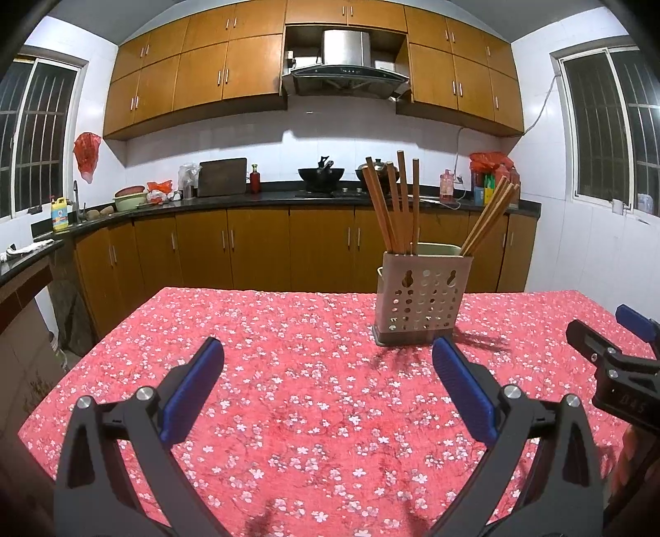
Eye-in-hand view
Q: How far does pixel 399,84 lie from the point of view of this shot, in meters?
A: 1.372 m
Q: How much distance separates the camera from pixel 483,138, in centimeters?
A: 184.2 cm
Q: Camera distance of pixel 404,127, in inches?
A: 71.4 in
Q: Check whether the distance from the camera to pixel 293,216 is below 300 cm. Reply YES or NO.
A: YES
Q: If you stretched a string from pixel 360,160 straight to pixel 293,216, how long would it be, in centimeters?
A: 85.0 cm
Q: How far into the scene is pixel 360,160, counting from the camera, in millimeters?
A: 1892 mm
